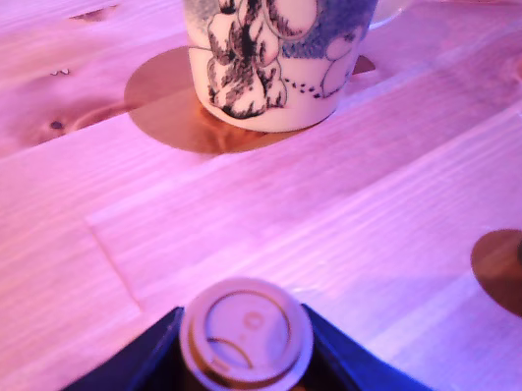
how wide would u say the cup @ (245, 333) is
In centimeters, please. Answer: Around 3.0 cm across.
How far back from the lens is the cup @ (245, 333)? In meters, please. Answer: Roughly 0.103 m from the viewpoint.
